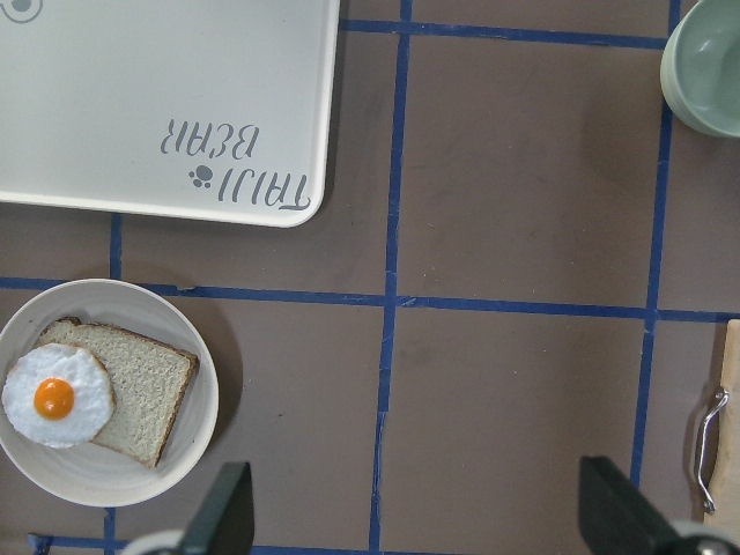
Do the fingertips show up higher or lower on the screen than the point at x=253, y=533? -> higher
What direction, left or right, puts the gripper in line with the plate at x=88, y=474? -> left
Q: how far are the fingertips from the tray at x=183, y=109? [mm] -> 409
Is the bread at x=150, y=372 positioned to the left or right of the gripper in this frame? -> left
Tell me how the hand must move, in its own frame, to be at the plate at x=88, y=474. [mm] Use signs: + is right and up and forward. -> -267, -147, 306
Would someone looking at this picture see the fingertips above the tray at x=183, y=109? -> no
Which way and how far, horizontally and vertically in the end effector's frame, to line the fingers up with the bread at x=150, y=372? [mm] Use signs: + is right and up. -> -204, -52
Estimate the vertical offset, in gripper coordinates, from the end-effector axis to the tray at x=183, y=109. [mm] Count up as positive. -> 176
